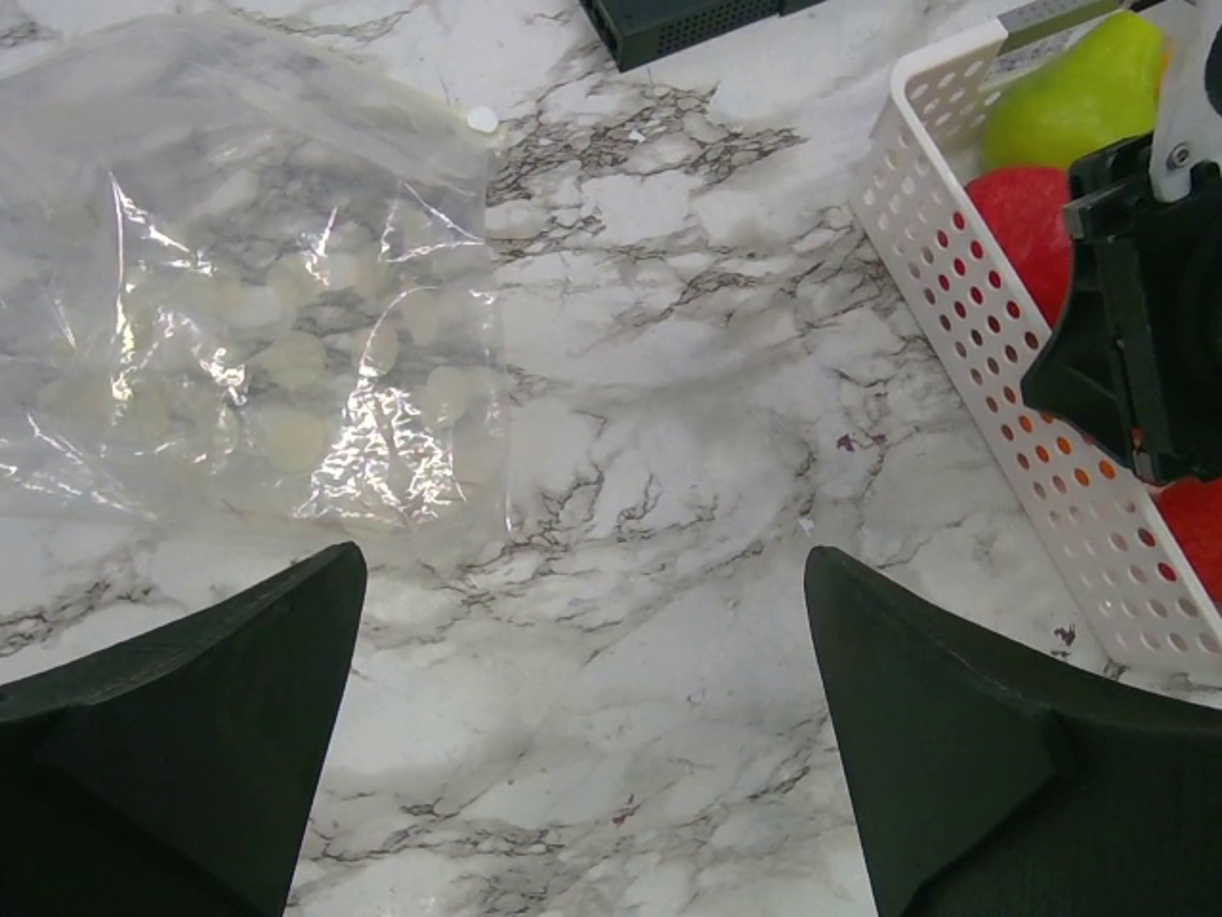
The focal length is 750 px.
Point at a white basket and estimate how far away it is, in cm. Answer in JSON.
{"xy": [1127, 572], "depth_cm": 31.0}
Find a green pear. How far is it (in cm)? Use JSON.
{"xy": [1093, 96], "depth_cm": 33.3}
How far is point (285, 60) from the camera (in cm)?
40.0
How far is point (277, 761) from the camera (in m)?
0.111
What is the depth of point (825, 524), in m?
0.357
